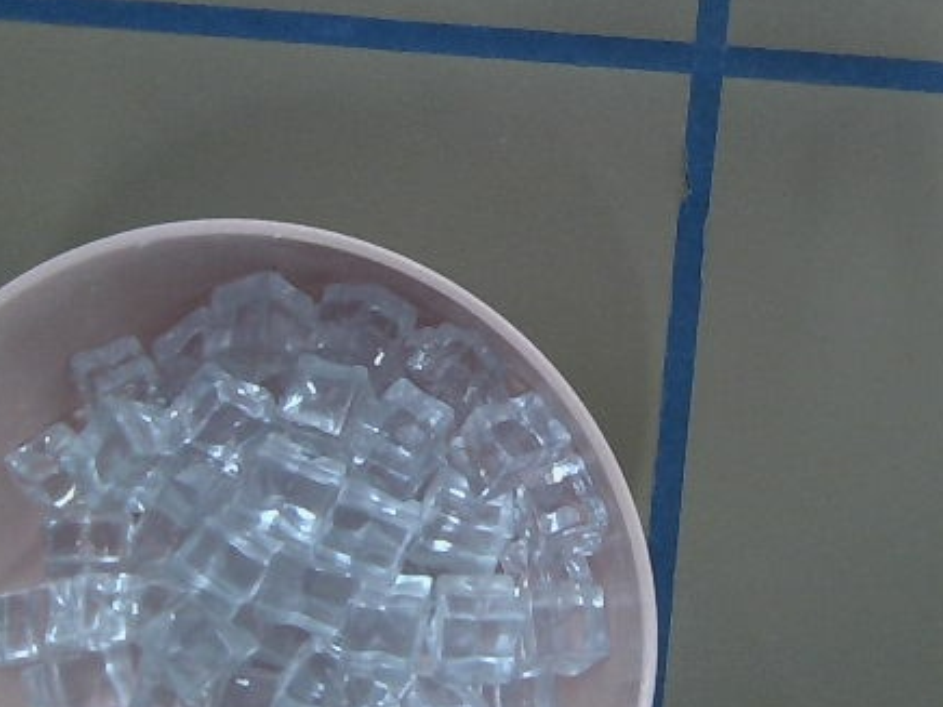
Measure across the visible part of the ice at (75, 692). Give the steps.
True span ≈ 3.0 cm
Opposite edges: (28, 702), (132, 681)
Span in the image = √((132 - 28)² + (702 - 681)²) = 106 px
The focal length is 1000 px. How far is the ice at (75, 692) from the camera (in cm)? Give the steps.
Depth = focal length × true span / span in the image = 1000 × 3.0 / 106 = 28.3 cm
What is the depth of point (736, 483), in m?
0.334
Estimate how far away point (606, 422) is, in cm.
33.4
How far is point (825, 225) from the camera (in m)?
0.327
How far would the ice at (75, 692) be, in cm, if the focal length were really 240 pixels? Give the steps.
Depth = focal length × true span / span in the image = 240 × 3.0 / 106 = 6.8 cm
